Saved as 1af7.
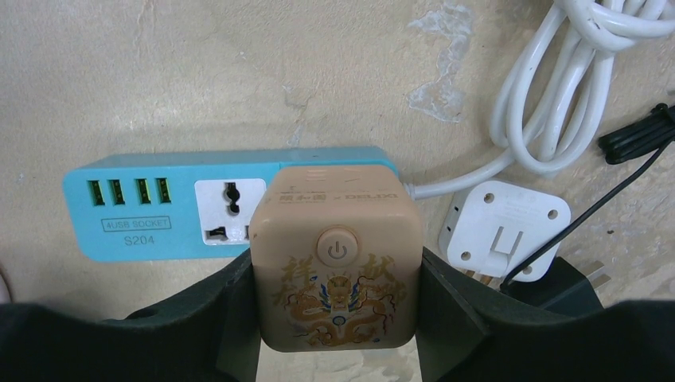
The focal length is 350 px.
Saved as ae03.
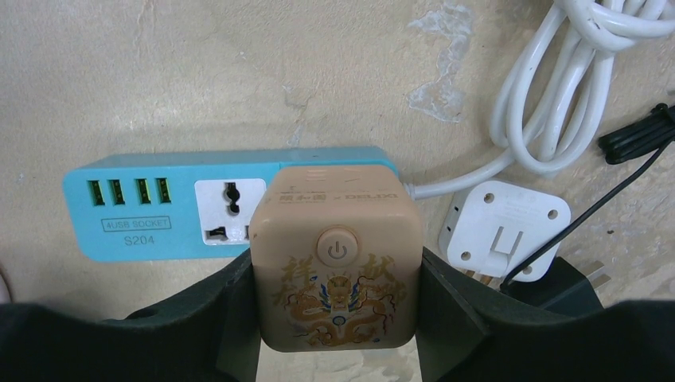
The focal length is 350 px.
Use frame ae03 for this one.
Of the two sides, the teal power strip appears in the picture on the left.
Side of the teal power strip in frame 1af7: left.
